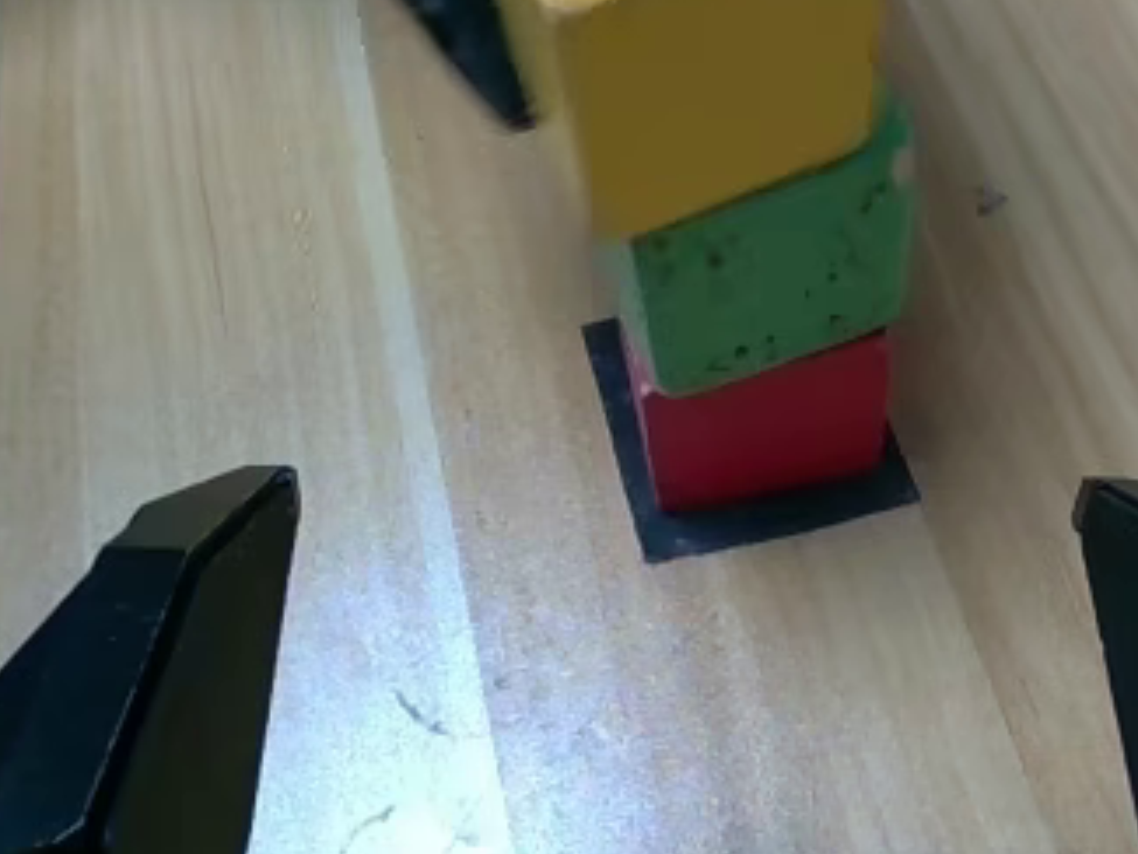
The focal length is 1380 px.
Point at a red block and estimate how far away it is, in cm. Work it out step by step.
Location: (807, 421)
Edge pixels: (642, 427), (883, 417)
Size in the image = √((883 − 642)² + (427 − 417)²) = 241 px
True size ≈ 4.2 cm
Depth = focal length × true size ÷ size in the image = 1380 × 4.2 ÷ 241 = 24.0 cm
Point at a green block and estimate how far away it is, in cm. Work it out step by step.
Location: (789, 271)
Edge pixels: (634, 347), (912, 199)
Size in the image = √((912 − 634)² + (347 − 199)²) = 315 px
True size ≈ 4.4 cm
Depth = focal length × true size ÷ size in the image = 1380 × 4.4 ÷ 315 = 19.3 cm
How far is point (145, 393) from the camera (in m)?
0.276
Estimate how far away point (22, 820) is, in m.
0.079
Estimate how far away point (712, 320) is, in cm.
20.0
